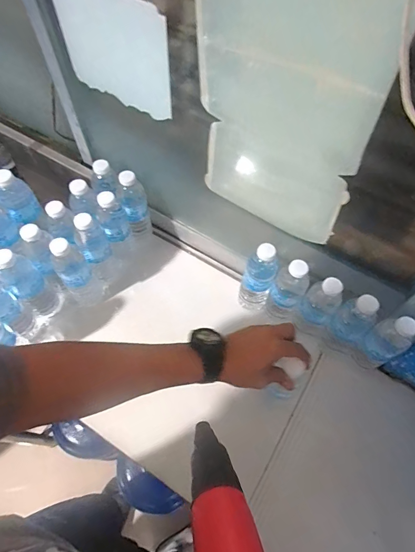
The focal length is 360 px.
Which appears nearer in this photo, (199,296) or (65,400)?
(65,400)

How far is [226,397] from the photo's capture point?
69.6 cm

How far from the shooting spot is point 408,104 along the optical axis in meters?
0.321

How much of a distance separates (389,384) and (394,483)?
174mm

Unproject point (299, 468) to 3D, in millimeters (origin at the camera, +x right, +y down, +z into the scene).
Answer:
(172, 358, 659)

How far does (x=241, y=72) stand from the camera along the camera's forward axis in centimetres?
44.3

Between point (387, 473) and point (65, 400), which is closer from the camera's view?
point (65, 400)

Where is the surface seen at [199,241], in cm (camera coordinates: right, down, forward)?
(-1.8, -8.1, 82.5)

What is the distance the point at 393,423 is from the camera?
2.237 feet

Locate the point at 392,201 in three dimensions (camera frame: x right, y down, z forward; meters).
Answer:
(0.385, -0.155, 0.740)

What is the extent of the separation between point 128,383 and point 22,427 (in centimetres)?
11.8

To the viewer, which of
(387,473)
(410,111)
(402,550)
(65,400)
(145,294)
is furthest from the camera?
(145,294)

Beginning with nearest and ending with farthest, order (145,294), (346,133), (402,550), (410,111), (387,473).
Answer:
(410,111) < (346,133) < (402,550) < (387,473) < (145,294)

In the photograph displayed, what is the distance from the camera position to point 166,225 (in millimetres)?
829

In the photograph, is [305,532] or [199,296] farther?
[199,296]

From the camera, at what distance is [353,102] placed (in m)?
0.396

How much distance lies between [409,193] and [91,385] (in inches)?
27.03

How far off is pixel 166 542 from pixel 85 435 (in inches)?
20.06

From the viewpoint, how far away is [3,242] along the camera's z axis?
65.8 centimetres

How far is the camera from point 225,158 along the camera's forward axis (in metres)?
0.580

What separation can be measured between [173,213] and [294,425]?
510 mm

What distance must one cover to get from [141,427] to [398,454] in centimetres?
48.4

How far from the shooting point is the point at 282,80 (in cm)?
42.5
